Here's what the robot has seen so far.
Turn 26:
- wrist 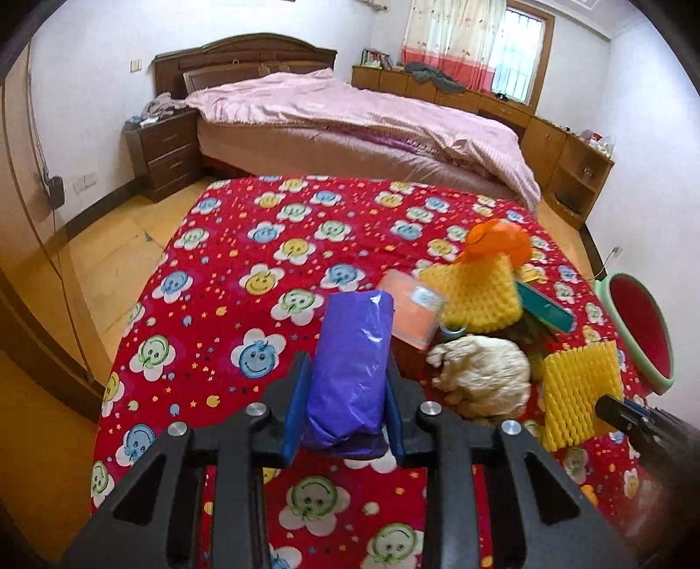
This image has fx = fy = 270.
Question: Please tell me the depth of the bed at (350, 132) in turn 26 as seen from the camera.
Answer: 0.963m

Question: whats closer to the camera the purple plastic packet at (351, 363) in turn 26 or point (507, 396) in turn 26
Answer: The purple plastic packet at (351, 363) in turn 26

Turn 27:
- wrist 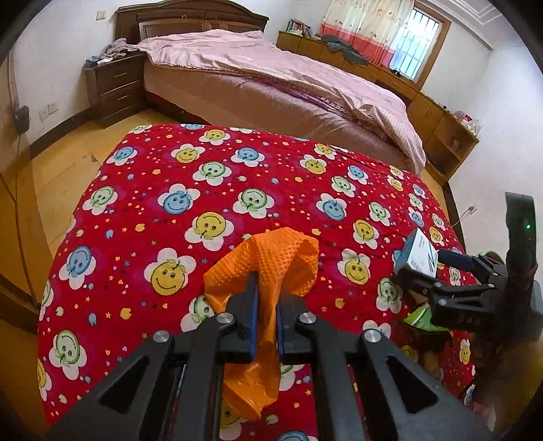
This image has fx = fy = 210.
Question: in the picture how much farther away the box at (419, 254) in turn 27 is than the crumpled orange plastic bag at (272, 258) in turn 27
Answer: 0.063m

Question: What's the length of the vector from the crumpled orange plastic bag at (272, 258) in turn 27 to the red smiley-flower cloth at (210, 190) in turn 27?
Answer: 0.114m

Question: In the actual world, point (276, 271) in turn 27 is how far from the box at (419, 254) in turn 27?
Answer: 0.173m

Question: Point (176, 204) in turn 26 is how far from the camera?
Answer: 1.317m

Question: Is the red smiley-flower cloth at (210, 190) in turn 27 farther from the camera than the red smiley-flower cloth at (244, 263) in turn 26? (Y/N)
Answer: N

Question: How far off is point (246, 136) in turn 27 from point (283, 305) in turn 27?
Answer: 0.242m

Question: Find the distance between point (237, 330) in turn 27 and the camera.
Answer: 0.077m

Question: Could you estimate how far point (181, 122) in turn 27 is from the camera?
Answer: 1.203m

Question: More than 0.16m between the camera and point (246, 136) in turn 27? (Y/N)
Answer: Y

